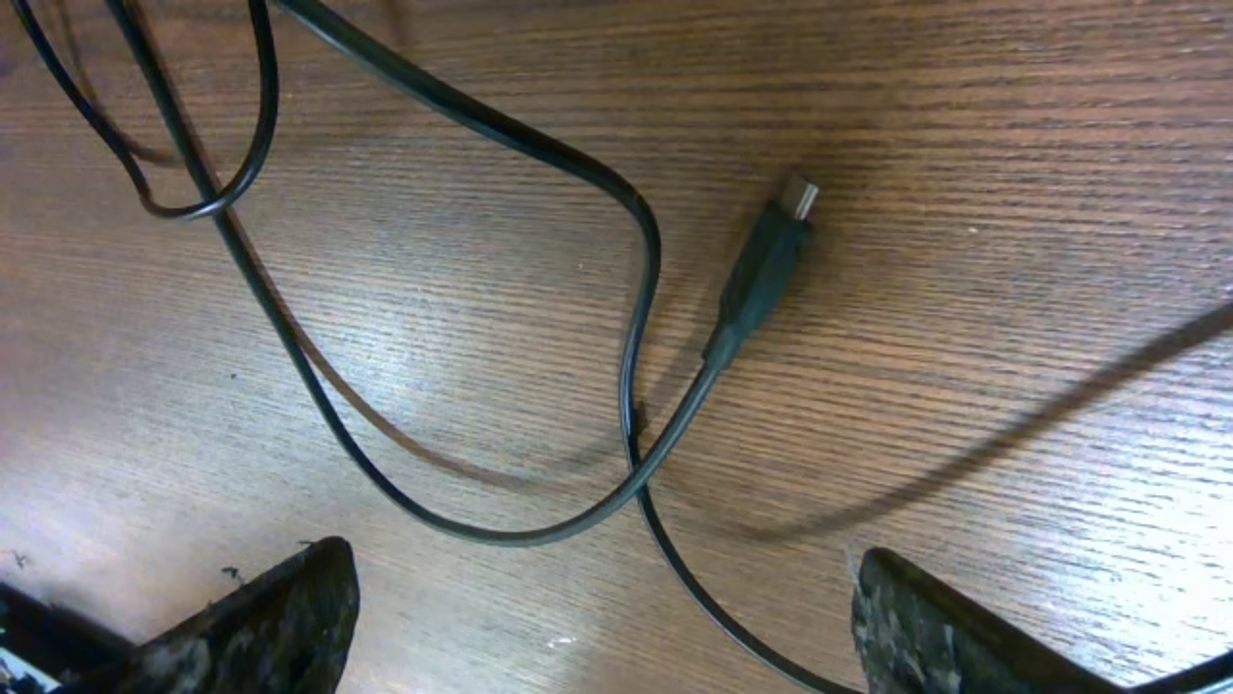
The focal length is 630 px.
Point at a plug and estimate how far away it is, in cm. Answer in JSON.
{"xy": [756, 288], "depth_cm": 12.3}
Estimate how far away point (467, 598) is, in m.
0.209
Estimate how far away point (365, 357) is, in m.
0.188
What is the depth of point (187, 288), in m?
0.214
